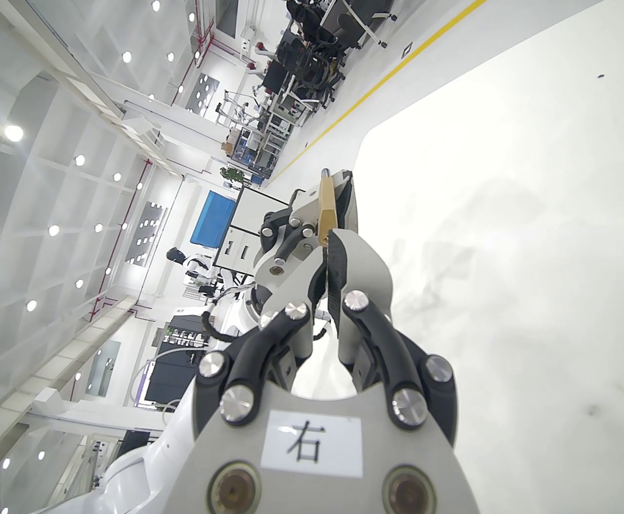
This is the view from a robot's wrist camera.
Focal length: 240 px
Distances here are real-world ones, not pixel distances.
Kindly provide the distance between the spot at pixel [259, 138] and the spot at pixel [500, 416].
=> 5.8 metres
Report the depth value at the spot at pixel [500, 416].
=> 0.2 metres
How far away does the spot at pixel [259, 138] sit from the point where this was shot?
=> 5.1 metres
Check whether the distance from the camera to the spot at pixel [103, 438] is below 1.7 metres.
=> no
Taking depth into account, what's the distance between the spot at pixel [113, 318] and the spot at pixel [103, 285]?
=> 0.9 metres
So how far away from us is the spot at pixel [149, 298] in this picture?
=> 6.0 metres
